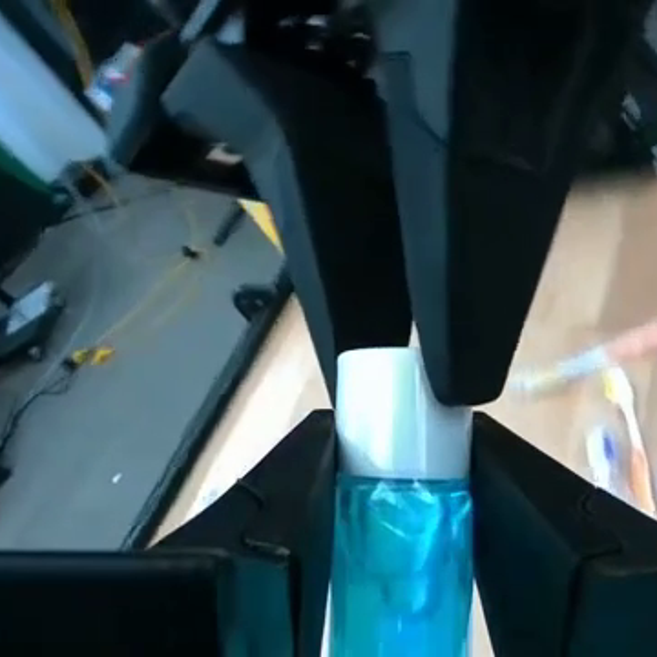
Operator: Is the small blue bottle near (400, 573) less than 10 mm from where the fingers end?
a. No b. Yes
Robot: a
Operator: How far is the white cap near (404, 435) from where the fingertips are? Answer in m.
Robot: 0.017 m
